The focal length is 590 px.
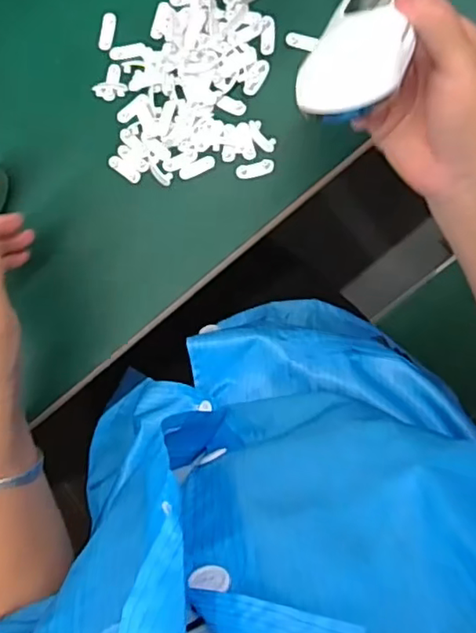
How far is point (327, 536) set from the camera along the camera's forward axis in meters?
0.29

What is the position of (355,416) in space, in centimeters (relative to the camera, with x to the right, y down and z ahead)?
(7.5, 6.4, 38.8)

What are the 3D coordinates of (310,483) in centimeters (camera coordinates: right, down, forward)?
(3.9, 9.1, 33.1)

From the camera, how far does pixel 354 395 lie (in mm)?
480

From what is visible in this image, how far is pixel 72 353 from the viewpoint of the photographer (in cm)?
47.6

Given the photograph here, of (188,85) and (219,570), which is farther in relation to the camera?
(188,85)

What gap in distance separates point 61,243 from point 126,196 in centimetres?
6.6

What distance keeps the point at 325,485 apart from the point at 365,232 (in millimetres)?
960

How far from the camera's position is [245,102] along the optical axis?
440 millimetres

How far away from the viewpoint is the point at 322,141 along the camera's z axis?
0.44 metres

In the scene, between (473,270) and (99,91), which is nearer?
(473,270)

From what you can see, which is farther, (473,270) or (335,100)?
(473,270)

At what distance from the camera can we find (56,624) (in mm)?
309

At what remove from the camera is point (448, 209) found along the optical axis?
35.9 cm

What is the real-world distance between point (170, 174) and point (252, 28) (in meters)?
0.12

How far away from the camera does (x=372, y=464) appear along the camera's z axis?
1.090ft

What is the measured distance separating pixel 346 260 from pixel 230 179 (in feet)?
2.74

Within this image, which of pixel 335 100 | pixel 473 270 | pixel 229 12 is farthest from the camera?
pixel 229 12

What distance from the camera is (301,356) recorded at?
0.48m

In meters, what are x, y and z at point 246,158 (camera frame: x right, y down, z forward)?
(0.006, -0.119, 0.443)

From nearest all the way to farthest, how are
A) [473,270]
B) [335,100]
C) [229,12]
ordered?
[335,100] → [473,270] → [229,12]

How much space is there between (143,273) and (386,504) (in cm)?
25.3

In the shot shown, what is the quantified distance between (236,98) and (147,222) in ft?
0.38
